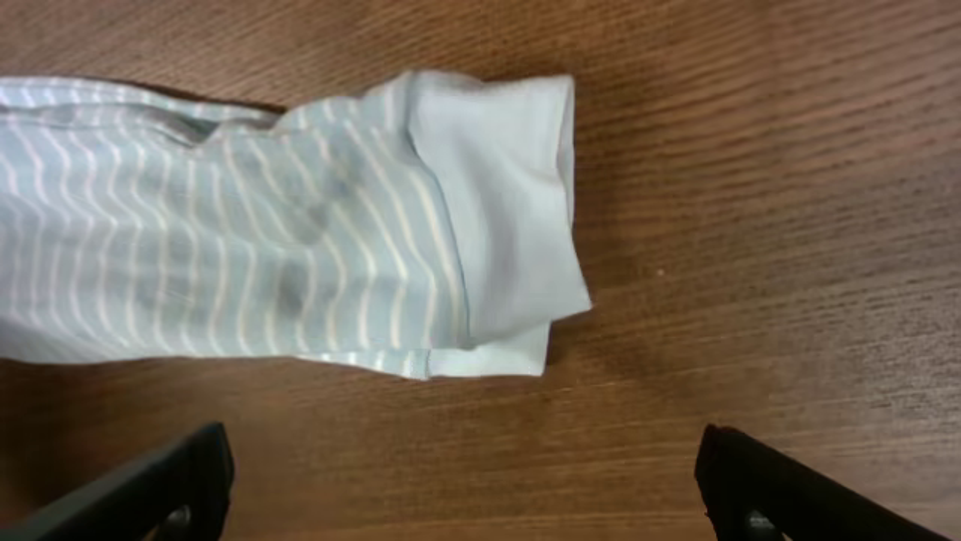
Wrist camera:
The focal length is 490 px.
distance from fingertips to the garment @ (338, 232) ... 3 inches.
